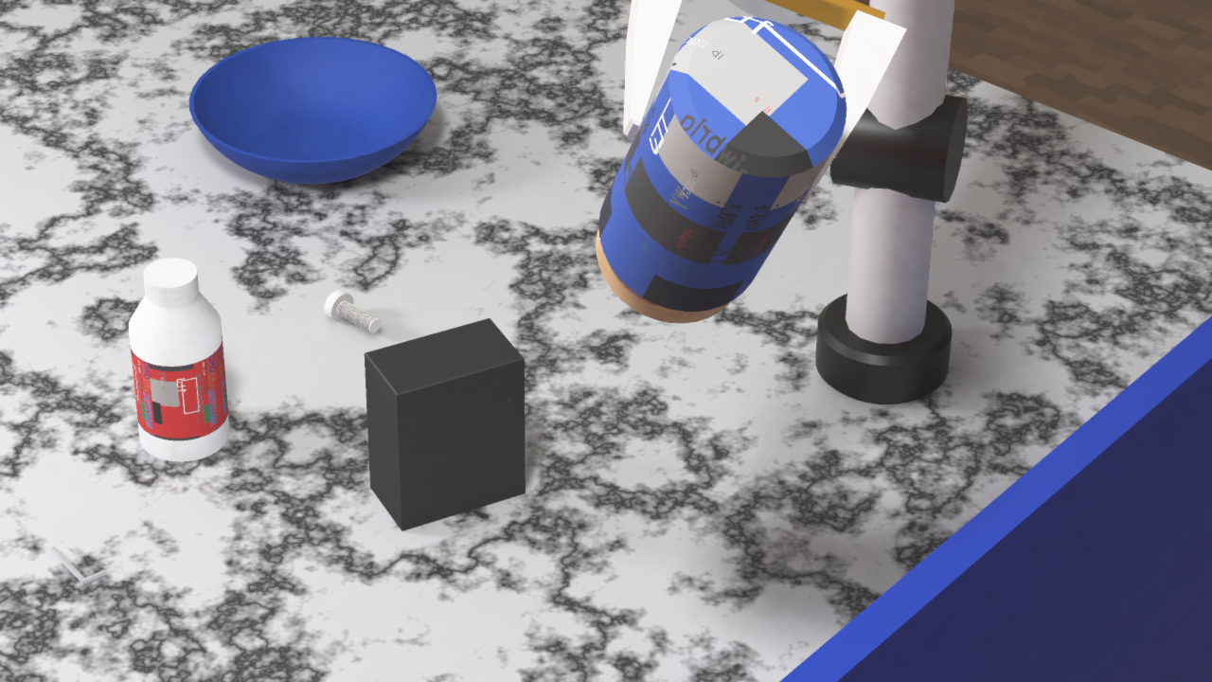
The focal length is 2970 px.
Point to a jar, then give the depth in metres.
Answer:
[718,168], 1.182 metres

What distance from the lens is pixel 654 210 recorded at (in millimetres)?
1232

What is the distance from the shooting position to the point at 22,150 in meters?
1.985

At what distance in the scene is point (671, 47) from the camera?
2.106 meters

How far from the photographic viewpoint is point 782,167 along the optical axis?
3.875 feet

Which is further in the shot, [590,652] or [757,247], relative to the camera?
[590,652]

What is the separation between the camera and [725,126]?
117.9cm

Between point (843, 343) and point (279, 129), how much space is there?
462 millimetres

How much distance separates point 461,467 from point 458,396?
0.049 metres

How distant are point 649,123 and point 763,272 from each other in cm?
66.3

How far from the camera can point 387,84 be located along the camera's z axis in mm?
2013

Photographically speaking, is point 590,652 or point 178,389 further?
point 178,389

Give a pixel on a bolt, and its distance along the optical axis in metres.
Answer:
(347, 310), 1.813 metres

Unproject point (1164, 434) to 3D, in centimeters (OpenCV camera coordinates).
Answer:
(29.3, 4.9, 155.9)

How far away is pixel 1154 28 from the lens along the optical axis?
11.169 ft

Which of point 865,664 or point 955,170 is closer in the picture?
point 865,664

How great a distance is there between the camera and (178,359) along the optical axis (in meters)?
1.667

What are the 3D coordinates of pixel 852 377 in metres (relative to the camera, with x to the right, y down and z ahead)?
(0.145, 0.021, 1.751)

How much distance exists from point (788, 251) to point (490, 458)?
320 millimetres
